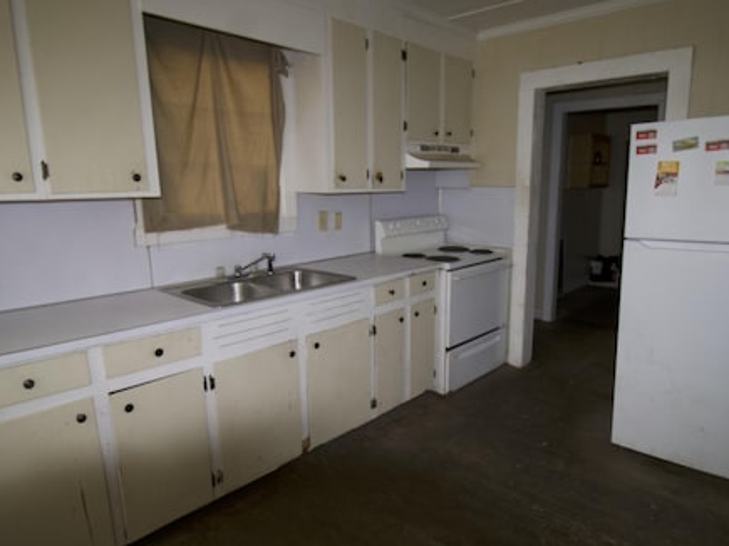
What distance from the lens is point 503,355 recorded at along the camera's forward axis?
13.2ft

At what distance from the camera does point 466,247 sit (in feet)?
13.7

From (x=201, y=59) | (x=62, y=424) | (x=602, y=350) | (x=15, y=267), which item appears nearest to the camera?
(x=62, y=424)

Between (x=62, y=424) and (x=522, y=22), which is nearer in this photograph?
(x=62, y=424)

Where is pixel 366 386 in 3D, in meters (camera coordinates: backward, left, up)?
(-3.03, -0.01, -0.65)

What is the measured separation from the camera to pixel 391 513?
229 cm

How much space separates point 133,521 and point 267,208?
169 centimetres

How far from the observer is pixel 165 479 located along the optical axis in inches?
83.9

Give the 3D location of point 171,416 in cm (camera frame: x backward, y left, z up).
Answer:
(-213, 76, -57)

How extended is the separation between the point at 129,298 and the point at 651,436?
2.62 meters

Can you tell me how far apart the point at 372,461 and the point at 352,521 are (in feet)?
1.62

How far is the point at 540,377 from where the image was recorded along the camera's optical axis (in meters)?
3.81

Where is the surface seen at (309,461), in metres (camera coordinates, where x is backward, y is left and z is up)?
(-2.72, 0.28, -0.97)

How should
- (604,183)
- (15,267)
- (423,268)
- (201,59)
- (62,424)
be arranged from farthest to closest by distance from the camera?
1. (604,183)
2. (423,268)
3. (201,59)
4. (15,267)
5. (62,424)

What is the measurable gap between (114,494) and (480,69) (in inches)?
139

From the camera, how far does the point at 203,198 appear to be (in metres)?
2.76

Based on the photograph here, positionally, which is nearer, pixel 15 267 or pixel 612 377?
pixel 15 267

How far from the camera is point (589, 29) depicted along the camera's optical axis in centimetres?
341

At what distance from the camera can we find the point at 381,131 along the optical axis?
330 cm

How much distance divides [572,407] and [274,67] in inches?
106

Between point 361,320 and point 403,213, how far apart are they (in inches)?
52.8

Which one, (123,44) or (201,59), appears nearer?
(123,44)

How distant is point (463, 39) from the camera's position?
3852mm
